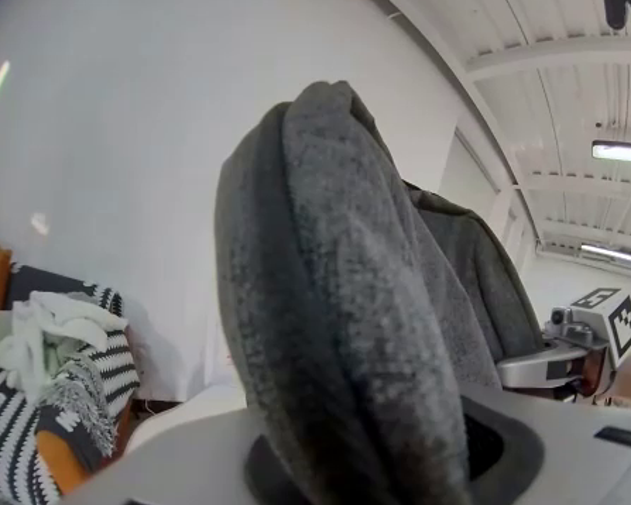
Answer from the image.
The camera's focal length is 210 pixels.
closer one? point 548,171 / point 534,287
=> point 548,171
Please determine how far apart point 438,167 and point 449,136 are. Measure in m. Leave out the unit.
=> 0.34
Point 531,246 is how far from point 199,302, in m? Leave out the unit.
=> 5.92
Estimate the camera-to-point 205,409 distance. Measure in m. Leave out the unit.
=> 0.54
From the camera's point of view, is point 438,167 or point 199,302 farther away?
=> point 438,167
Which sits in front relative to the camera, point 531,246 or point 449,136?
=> point 449,136
